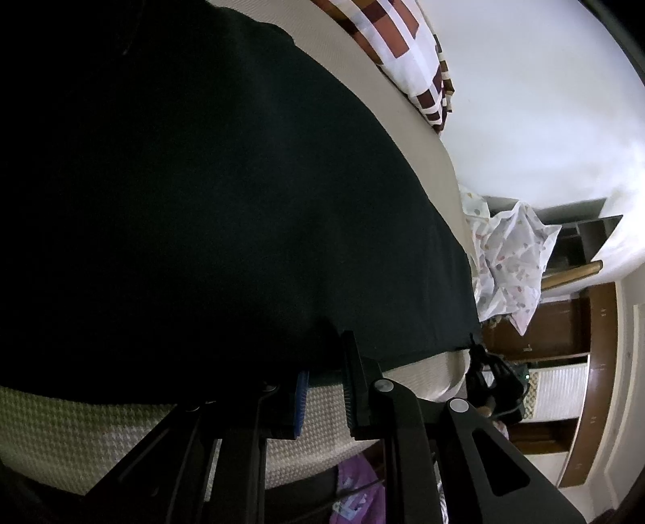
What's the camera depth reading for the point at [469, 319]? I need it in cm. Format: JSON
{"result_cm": 38.4}
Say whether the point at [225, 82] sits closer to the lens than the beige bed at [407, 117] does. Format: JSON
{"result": true}
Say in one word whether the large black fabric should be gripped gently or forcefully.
Gently
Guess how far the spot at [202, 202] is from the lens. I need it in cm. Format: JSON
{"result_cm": 9.2}
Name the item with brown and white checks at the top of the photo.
a pillow or cushion
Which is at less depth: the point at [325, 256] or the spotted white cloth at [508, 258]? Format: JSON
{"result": "point at [325, 256]"}
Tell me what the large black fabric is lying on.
a beige padded surface
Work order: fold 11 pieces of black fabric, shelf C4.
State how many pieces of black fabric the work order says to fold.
The work order says to fold 11 pieces.
